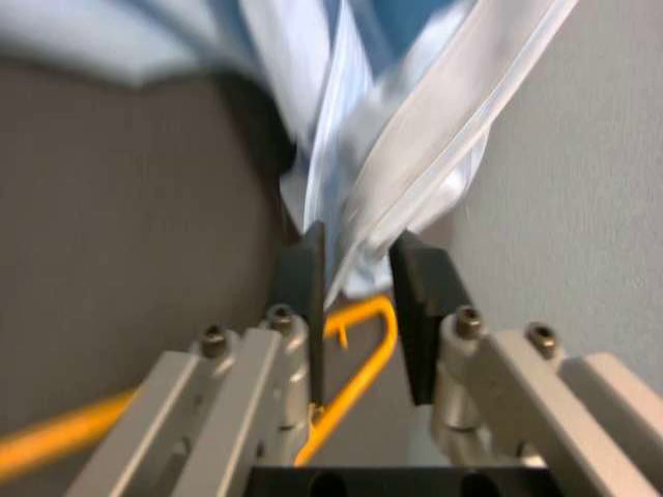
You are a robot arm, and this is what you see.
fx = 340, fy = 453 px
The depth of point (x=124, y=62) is 196mm.
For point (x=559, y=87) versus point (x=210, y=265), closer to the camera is point (x=210, y=265).
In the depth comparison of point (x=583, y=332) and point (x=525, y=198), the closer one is point (x=583, y=332).
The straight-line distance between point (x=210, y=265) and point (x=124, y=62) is 107mm.
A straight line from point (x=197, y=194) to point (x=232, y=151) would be 36mm long.
